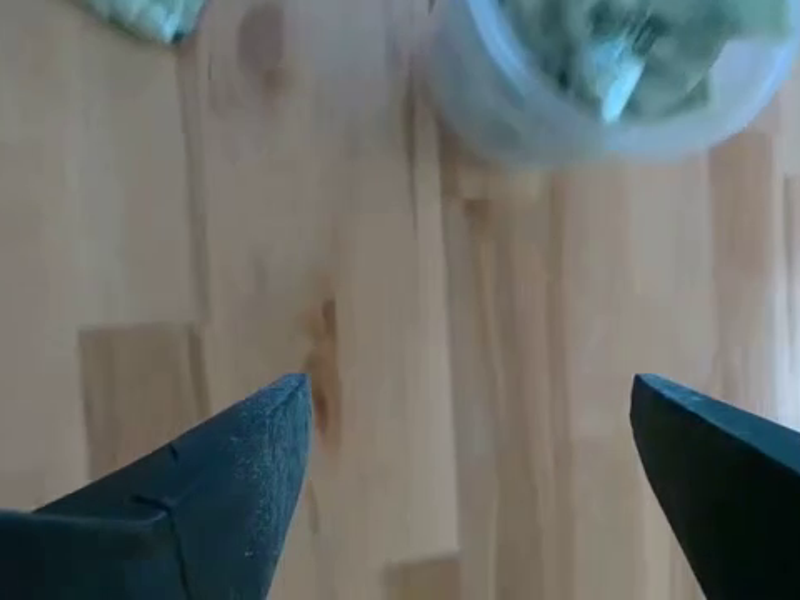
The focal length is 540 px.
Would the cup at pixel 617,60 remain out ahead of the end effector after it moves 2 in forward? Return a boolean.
True
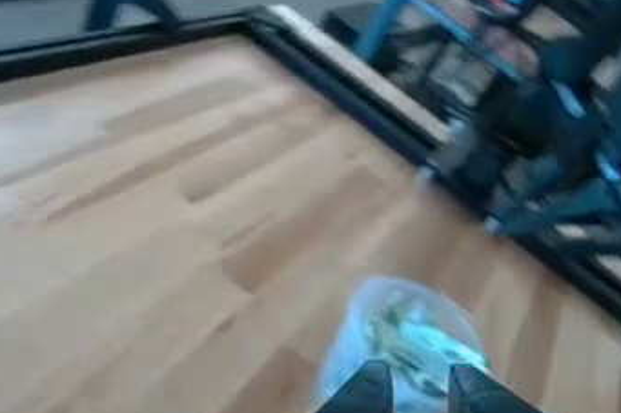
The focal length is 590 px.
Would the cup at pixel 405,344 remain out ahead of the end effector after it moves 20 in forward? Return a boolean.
False
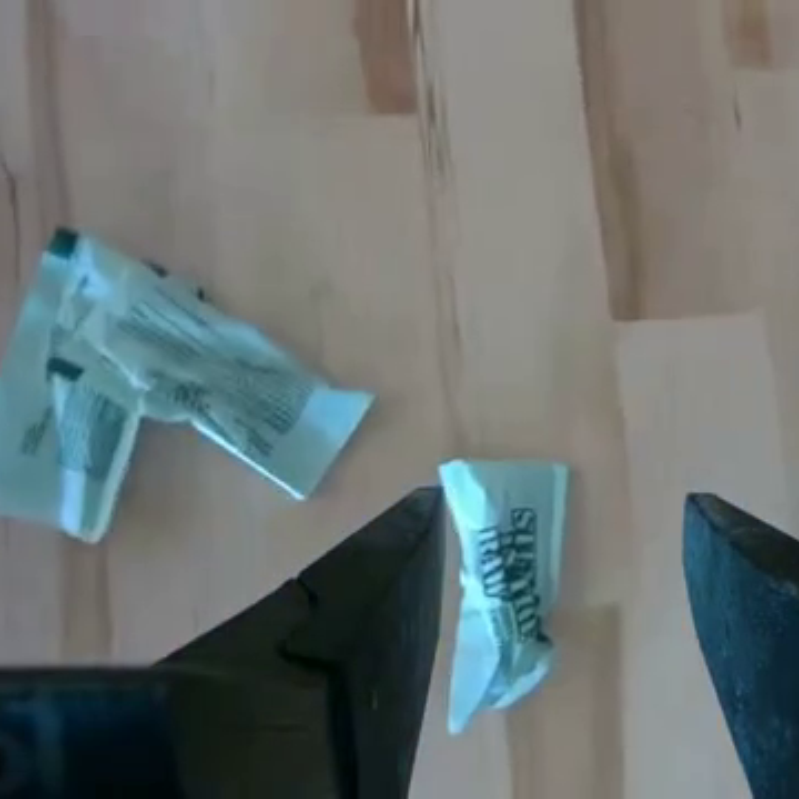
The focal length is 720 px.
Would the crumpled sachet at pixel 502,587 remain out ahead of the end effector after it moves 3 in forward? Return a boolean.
False
